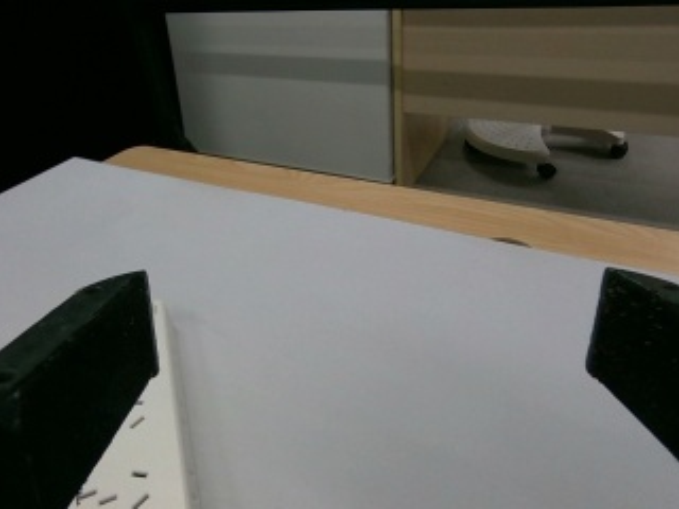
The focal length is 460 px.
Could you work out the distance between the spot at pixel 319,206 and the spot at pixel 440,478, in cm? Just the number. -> 28.0
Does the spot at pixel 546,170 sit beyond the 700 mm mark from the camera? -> yes
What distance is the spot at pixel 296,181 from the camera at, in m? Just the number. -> 0.536
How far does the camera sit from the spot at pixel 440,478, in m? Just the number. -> 0.225
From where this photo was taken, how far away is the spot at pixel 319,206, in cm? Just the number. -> 44.7
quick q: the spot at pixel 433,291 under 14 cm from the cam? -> no
